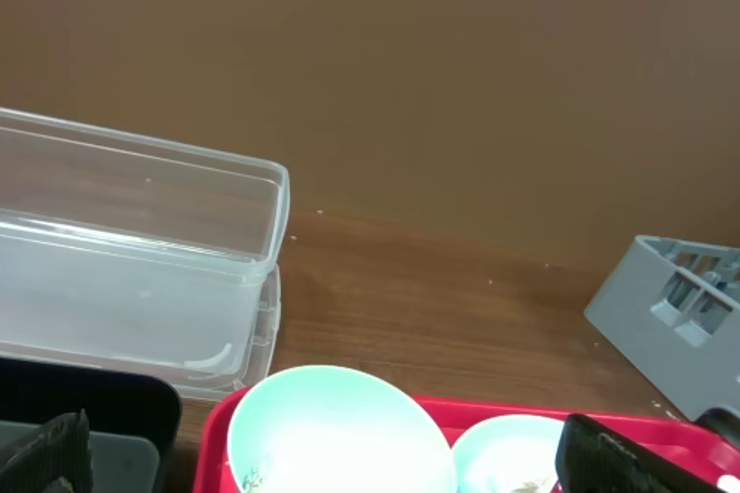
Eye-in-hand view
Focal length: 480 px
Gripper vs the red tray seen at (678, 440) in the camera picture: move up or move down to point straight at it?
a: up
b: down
b
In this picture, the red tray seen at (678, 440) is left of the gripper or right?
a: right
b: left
a
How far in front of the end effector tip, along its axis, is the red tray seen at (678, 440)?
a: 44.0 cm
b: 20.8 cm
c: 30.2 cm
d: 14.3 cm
b
